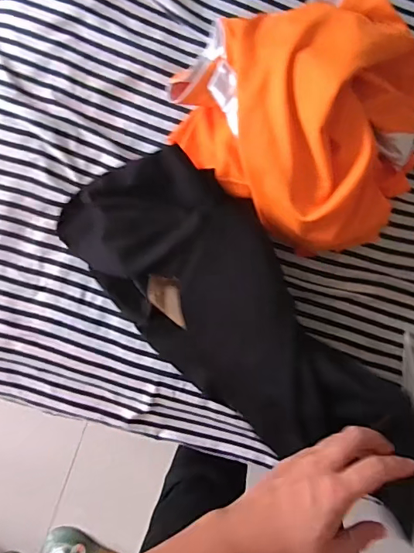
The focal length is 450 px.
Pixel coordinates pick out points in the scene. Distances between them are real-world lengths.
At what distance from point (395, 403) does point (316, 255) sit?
0.220 meters

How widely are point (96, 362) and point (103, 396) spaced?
0.058m

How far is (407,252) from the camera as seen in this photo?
623 mm

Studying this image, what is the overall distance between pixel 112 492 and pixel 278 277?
3.046 feet

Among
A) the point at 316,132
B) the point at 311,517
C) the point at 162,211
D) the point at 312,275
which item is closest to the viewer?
the point at 311,517

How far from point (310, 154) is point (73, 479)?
103.2 cm

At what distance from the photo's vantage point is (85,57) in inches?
23.40

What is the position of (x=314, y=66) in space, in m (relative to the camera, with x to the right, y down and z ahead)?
(0.120, -0.234, 0.465)

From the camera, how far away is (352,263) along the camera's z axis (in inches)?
24.54

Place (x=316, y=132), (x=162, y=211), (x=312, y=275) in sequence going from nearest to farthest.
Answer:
1. (x=316, y=132)
2. (x=162, y=211)
3. (x=312, y=275)

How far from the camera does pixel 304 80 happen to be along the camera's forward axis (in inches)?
18.52

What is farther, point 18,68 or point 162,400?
point 162,400

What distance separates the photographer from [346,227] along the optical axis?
52.4 centimetres

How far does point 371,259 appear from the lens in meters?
0.624

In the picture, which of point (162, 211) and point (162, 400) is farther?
point (162, 400)

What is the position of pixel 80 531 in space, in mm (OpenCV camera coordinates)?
(-292, 601, 1180)

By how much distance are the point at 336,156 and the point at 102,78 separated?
333 mm

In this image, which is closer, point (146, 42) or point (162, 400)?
point (146, 42)

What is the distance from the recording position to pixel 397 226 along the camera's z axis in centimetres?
61.3

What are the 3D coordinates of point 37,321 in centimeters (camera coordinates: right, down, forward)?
(-22.5, 5.6, 64.2)

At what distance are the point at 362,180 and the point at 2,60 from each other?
1.606 feet

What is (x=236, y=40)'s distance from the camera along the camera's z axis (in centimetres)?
53.3

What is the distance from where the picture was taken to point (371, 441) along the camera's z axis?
0.417 m
